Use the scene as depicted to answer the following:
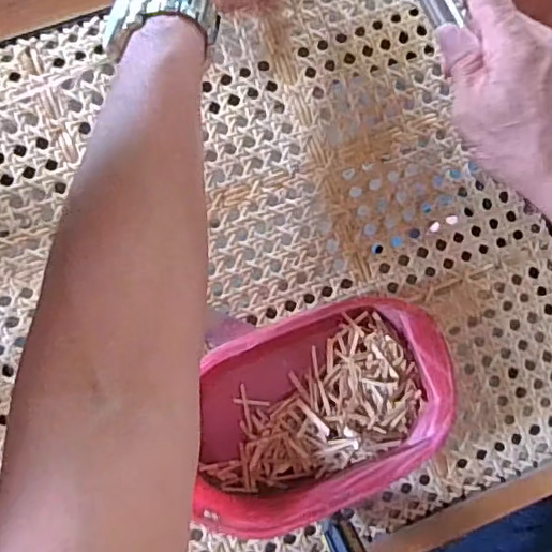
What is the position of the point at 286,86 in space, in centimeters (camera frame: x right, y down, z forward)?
(0.8, -13.7, 45.8)

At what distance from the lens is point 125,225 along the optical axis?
0.29 meters

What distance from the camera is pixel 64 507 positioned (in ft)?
0.76

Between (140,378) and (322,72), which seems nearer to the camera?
(140,378)

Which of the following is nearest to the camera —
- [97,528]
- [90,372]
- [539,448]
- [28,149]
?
[97,528]

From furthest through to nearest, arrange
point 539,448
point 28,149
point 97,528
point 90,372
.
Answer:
point 539,448 > point 28,149 > point 90,372 > point 97,528

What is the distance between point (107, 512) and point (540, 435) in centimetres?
36.3

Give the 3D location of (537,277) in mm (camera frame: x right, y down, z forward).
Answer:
(197, 1, 484)

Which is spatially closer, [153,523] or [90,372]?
[153,523]

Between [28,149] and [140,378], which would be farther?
[28,149]

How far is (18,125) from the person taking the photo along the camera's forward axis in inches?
16.89

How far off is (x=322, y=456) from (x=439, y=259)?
0.544ft

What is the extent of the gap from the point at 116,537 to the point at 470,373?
0.32m

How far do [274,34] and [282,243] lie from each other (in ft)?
0.49

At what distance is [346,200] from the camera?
1.522ft

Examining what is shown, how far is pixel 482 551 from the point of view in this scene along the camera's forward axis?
1.718ft

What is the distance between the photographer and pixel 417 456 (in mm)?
420

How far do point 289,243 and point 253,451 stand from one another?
0.15 metres

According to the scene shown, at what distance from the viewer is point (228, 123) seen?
17.80 inches

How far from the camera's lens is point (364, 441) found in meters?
0.44

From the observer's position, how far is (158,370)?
280mm

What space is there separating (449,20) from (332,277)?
0.19m

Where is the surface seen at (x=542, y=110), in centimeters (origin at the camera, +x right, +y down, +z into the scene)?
(15.2, -9.4, 36.5)
